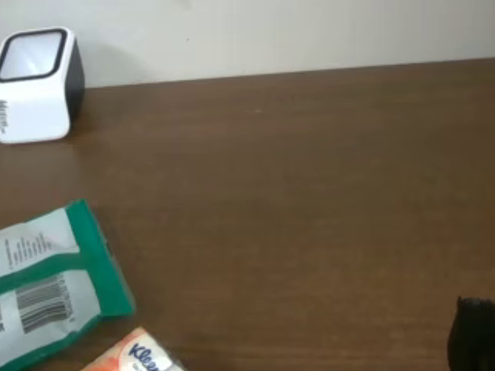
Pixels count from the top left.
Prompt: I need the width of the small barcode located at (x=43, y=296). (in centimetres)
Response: 3.0

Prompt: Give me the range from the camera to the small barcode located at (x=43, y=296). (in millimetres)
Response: 317

